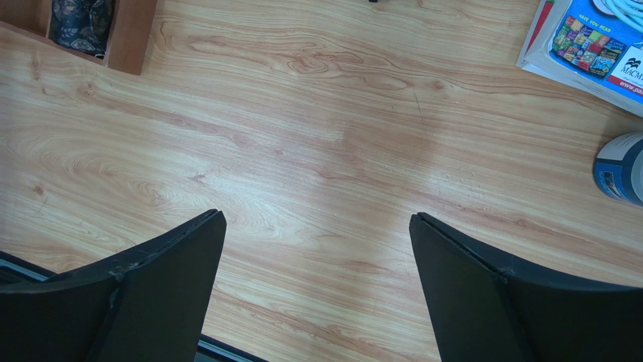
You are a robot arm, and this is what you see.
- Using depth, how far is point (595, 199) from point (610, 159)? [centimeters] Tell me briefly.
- roughly 4.7 centimetres
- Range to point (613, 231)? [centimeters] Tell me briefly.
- It's roughly 30.3 centimetres from the lens.
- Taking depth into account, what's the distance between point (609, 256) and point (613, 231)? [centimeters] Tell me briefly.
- Best guess: 2.5 centimetres.
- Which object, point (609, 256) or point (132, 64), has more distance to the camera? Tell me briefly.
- It's point (132, 64).
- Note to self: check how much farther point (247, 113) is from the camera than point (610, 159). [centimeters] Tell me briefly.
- Looks like 9.8 centimetres.
